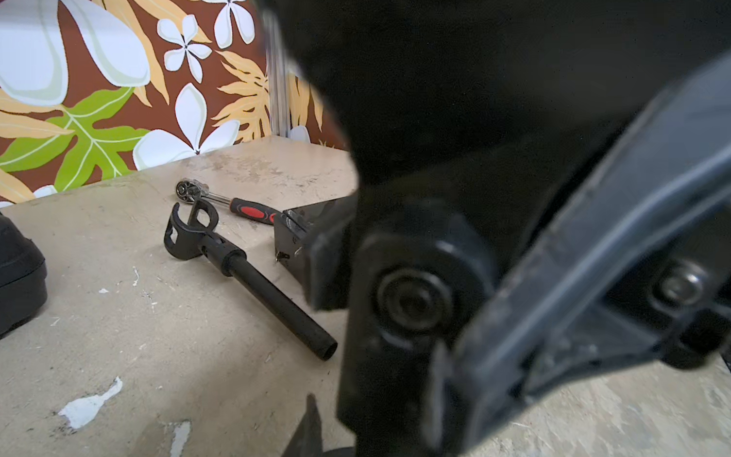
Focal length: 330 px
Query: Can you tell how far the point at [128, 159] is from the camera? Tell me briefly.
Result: Depth: 531 millimeters.
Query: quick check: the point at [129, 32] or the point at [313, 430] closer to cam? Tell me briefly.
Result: The point at [313, 430] is nearer the lens.
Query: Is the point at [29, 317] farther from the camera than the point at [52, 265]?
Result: no
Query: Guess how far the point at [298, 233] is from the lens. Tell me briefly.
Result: I'd say 284 millimeters.
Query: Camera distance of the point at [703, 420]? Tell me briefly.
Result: The depth is 209 millimeters.
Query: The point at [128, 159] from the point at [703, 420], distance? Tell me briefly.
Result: I get 718 millimeters.
